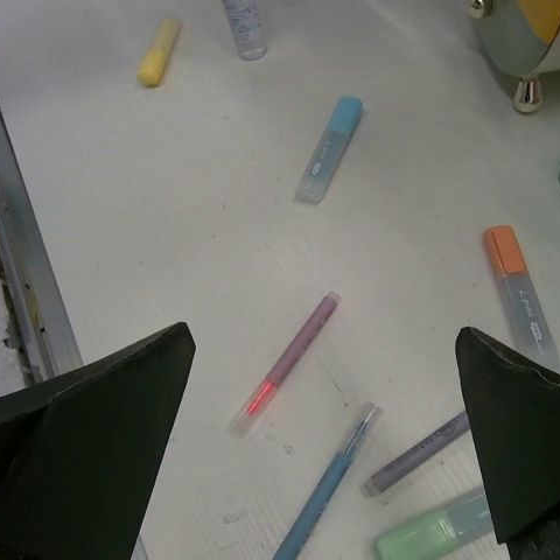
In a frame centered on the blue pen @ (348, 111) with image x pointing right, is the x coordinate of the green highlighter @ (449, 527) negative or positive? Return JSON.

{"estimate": "positive"}

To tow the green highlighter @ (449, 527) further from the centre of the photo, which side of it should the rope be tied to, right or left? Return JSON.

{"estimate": "right"}

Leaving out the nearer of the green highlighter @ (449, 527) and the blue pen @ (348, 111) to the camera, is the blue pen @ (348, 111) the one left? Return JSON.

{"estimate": "yes"}

